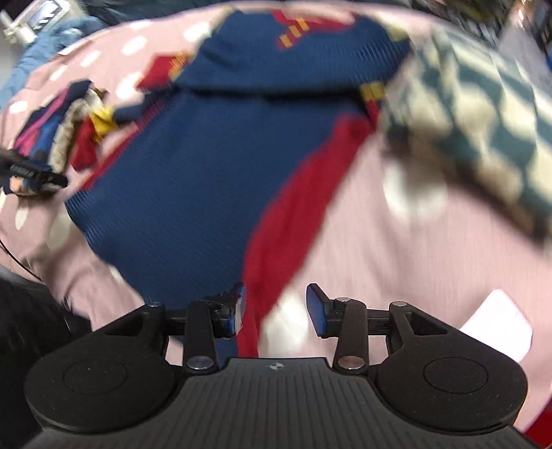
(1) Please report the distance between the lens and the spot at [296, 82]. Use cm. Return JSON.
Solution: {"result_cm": 29.7}
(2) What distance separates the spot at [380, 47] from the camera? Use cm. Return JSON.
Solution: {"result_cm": 27.6}
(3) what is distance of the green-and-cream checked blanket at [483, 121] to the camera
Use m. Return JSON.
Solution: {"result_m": 0.150}
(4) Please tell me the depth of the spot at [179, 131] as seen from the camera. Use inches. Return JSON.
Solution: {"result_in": 12.0}
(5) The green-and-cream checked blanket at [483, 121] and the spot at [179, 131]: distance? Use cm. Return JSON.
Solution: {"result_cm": 34.4}
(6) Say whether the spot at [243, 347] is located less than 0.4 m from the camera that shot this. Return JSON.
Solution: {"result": true}
